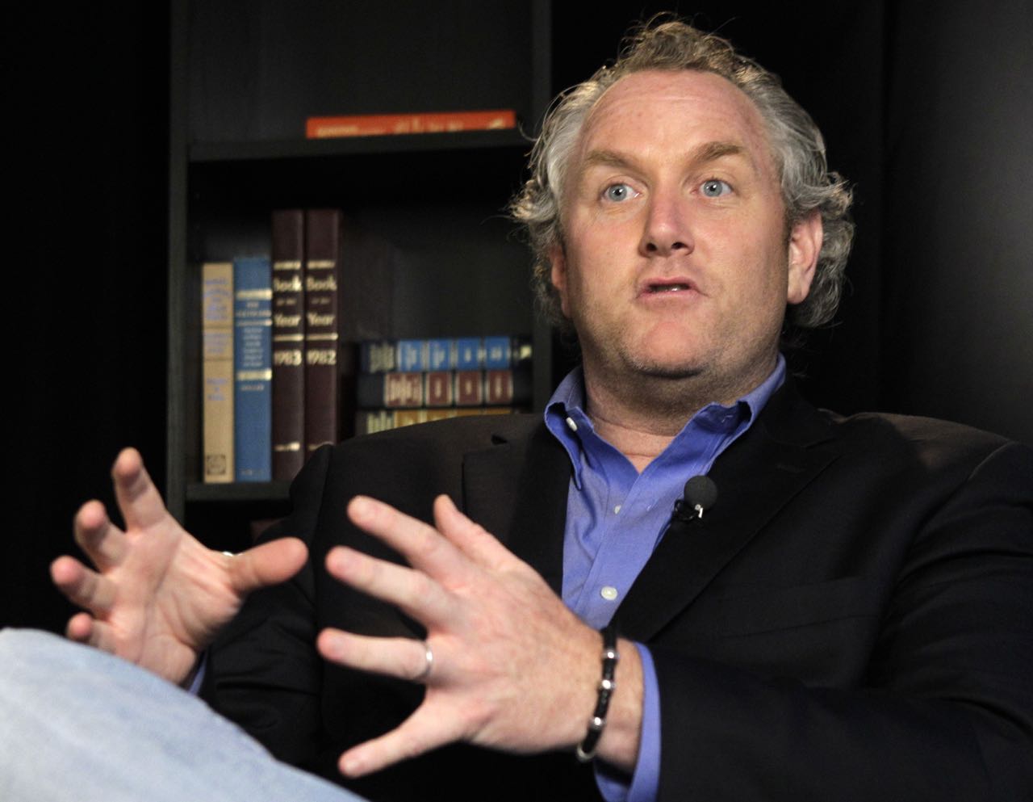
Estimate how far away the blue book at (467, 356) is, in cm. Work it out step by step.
Edge pixels: (469, 337), (469, 370)
True span: about 5.4 cm
Apparent span = 370 - 337 = 33 px
Focal length: about 1340 px
Depth = focal length * true span / apparent span = 1340 * 5.4 / 33 = 219.3 cm
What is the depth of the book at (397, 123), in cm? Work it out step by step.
Edge pixels: (304, 128), (516, 120)
True span: about 35.7 cm
Apparent span = sqrt((516 - 304)^2 + (128 - 120)^2) = 212 px
Depth = focal length * true span / apparent span = 1340 * 35.7 / 212 = 225.7 cm
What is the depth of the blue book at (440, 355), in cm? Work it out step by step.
Edge pixels: (440, 338), (440, 371)
True span: about 5.4 cm
Apparent span = 371 - 338 = 33 px
Depth = focal length * true span / apparent span = 1340 * 5.4 / 33 = 219.3 cm
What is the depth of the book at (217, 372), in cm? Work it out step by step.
Edge pixels: (218, 262), (217, 484)
True span: about 36.8 cm
Apparent span = sqrt((218 - 217)^2 + (484 - 262)^2) = 222 px
Depth = focal length * true span / apparent span = 1340 * 36.8 / 222 = 222.1 cm
